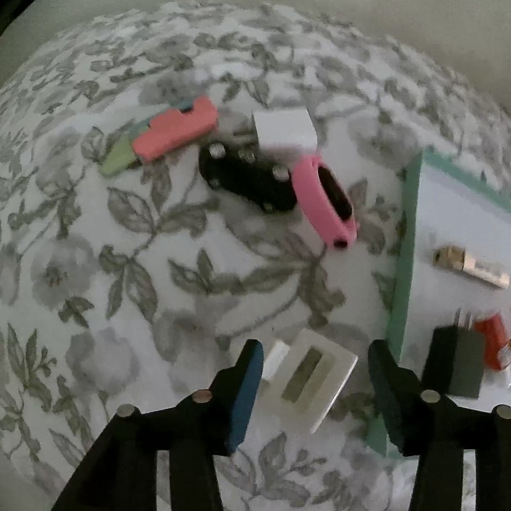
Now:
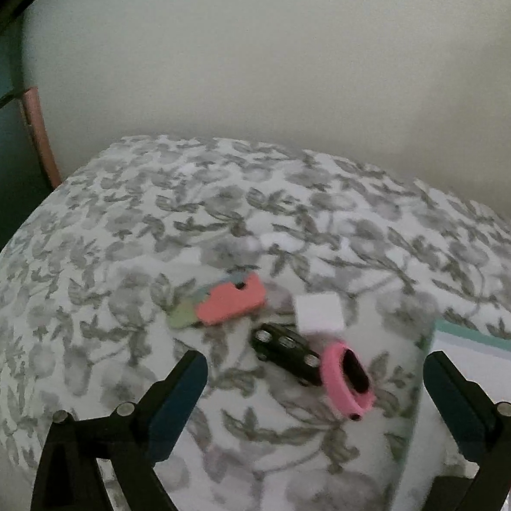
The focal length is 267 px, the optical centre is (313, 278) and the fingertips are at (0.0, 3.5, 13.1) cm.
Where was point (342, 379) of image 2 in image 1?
[322, 192]
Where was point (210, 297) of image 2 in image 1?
[150, 128]
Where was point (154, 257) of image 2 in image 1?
[86, 112]
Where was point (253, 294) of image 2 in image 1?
[202, 116]
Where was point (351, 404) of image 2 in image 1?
[336, 224]
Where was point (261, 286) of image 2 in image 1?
[212, 107]
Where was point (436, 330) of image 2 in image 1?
[422, 160]
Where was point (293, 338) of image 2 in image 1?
[254, 154]
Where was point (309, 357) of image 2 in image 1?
[277, 170]
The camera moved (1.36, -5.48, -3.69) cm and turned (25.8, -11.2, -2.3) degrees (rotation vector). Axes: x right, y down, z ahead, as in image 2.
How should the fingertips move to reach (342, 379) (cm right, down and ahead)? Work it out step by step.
Same point in image 1: (322, 192)
Lens distortion: too large to triangulate
Depth ≈ 18.3 cm
Right of the camera ≈ 2.1 cm
Down from the camera ≈ 7.4 cm
Offset = (right, down, depth) − fingertips = (2.1, 7.4, 18.3) − (0.0, 3.5, 13.1) = (2.1, 3.9, 5.2) cm
Between the fingers? no
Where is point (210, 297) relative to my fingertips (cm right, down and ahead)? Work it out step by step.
Same point in image 1: (150, 128)
Lens distortion: too large to triangulate
Depth ≈ 24.1 cm
Right of the camera ≈ -9.8 cm
Down from the camera ≈ 1.9 cm
Offset = (right, down, depth) − fingertips = (-9.8, 1.9, 24.1) − (0.0, 3.5, 13.1) = (-9.8, -1.6, 11.0) cm
Between the fingers? no
